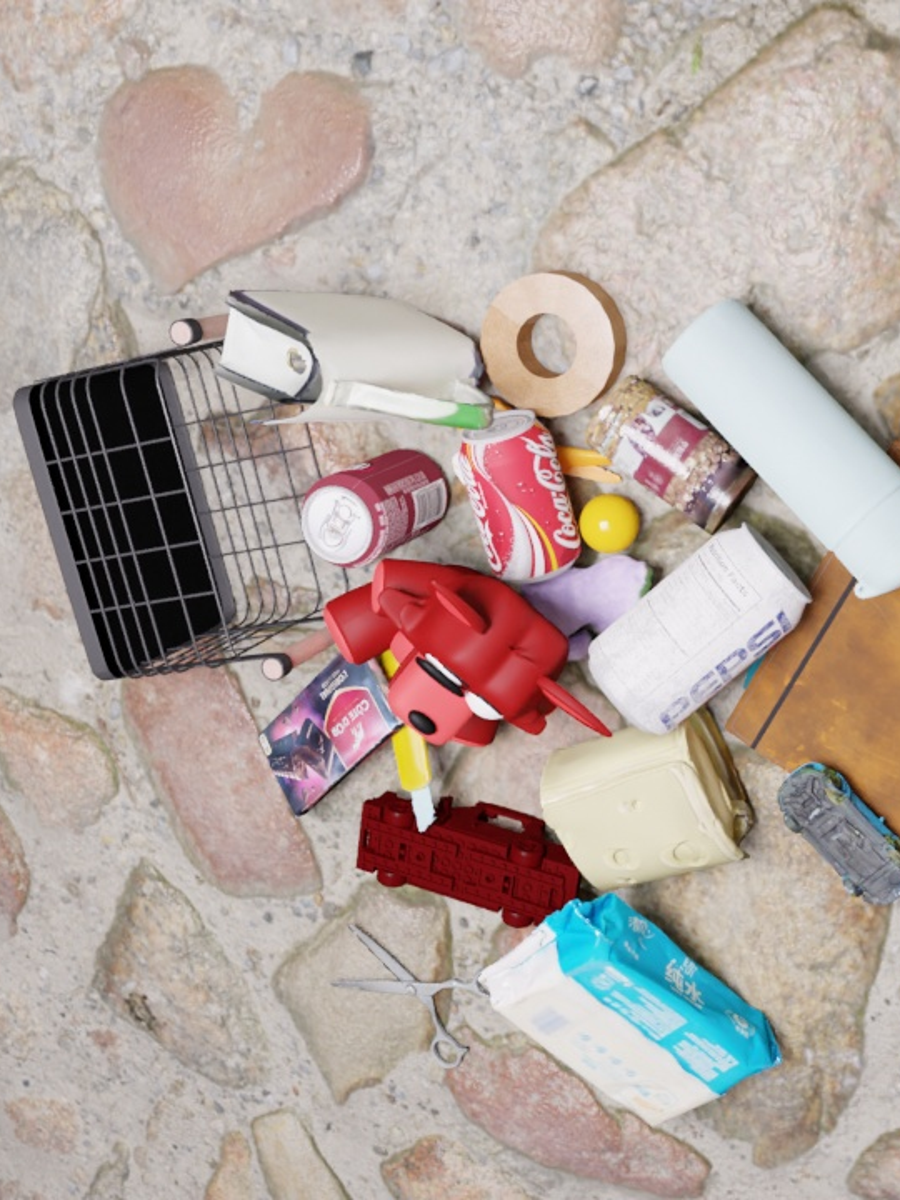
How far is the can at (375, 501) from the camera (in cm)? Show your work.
Edge pixels: (304, 536), (447, 481)
True size ≈ 10.4 cm
Apparent size = √((447 − 304)² + (536 − 481)²) = 153 px
Focal length ≈ 1530 px
Distance = focal length × true size ÷ apparent size = 1530 × 10.4 ÷ 153 = 104.0 cm
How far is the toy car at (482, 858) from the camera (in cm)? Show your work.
Edge pixels: (360, 821), (578, 891)
True size ≈ 16.8 cm
Apparent size = √((578 − 360)² + (891 − 821)²) = 229 px
Distance = focal length × true size ÷ apparent size = 1530 × 16.8 ÷ 229 = 112.2 cm
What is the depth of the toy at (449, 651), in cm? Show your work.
Edge pixels: (323, 611), (610, 732)
True size ≈ 20.5 cm
Apparent size = √((610 − 323)² + (732 − 611)²) = 311 px
Distance = focal length × true size ÷ apparent size = 1530 × 20.5 ÷ 311 = 100.9 cm
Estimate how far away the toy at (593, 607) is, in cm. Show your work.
Edge pixels: (554, 626), (643, 561)
True size ≈ 7.5 cm
Apparent size = √((643 − 554)² + (626 − 561)²) = 110 px
Distance = focal length × true size ÷ apparent size = 1530 × 7.5 ÷ 110 = 104.3 cm
